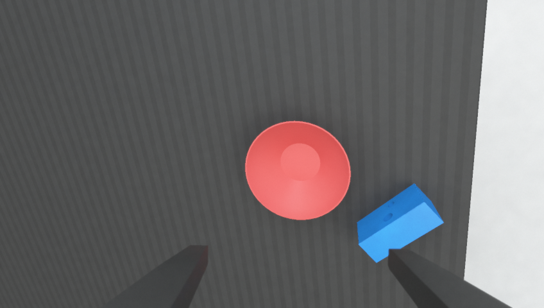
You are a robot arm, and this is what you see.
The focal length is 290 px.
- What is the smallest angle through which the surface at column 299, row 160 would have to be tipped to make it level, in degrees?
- 0°.
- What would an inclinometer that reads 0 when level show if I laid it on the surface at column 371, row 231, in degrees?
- 90°.
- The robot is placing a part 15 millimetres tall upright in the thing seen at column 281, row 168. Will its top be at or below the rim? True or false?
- True.
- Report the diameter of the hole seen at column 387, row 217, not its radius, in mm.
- 12 millimetres.
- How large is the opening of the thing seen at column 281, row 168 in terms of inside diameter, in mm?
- 109 millimetres.
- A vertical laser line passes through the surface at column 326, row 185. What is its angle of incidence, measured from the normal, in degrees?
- 44°.
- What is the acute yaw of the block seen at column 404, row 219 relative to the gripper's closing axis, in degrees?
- 47°.
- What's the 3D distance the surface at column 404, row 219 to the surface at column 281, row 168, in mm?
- 141 millimetres.
